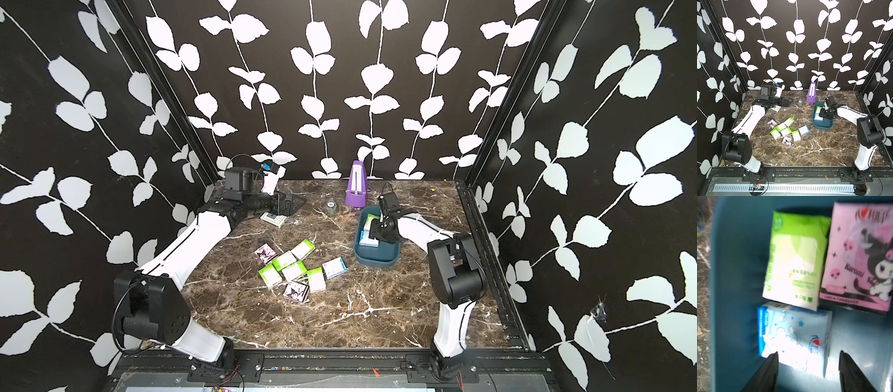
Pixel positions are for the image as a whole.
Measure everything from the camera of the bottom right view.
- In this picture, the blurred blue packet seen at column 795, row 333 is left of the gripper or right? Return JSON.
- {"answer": "left"}
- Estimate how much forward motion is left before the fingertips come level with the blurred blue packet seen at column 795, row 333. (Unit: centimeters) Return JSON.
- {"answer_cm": 2.0}
